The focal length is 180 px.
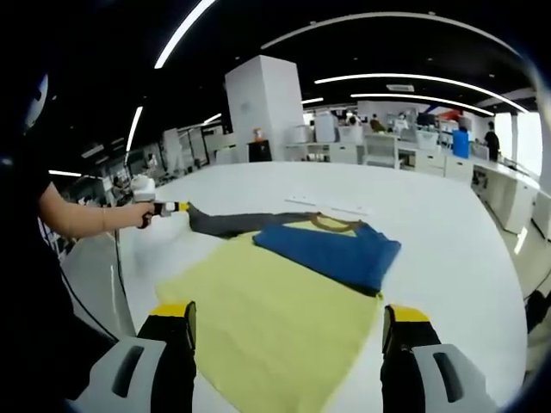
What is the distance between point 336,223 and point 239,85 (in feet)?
10.423

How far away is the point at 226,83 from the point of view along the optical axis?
99.63 inches

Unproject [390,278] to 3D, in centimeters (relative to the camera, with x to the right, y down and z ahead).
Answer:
(17.6, 9.8, 26.1)

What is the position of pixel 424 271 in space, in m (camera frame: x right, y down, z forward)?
(0.250, 0.093, 0.251)

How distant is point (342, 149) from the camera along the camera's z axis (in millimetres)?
2146

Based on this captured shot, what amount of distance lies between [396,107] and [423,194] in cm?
642.7

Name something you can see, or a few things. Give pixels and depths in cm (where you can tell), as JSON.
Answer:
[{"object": "white table", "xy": [448, 249]}, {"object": "pale yellow template", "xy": [267, 323], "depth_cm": 22.6}]

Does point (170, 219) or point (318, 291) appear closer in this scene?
point (318, 291)

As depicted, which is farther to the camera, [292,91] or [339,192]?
[292,91]

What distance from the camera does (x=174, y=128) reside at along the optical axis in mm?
4075

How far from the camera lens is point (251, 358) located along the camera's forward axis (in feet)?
0.581

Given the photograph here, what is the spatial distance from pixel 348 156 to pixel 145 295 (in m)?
2.372

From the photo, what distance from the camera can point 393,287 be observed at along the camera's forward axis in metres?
0.242

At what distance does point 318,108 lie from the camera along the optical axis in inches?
226.53

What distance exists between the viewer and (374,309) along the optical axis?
8.50 inches

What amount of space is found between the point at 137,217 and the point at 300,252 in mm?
388

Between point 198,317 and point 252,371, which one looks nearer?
point 252,371

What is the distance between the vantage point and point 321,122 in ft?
7.131
